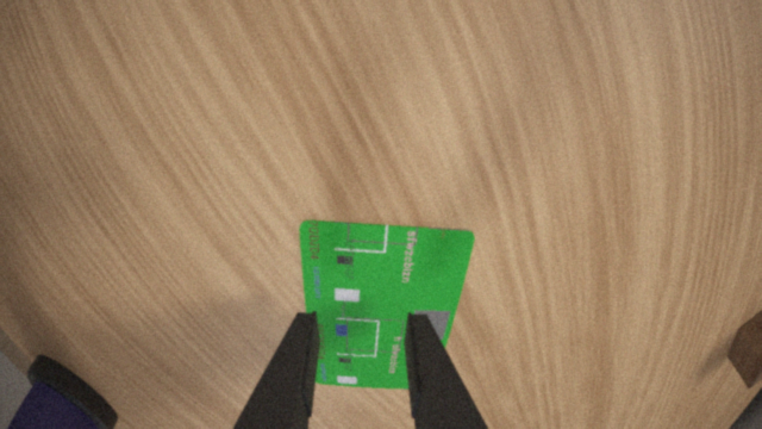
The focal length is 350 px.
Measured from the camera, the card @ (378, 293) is 4.6 inches away.
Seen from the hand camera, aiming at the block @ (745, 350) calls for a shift down.
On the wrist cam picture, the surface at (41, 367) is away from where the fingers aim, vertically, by 3.7 inches down.
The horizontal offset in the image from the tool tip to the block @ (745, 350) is 10.2 inches to the right.
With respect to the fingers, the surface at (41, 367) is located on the left.
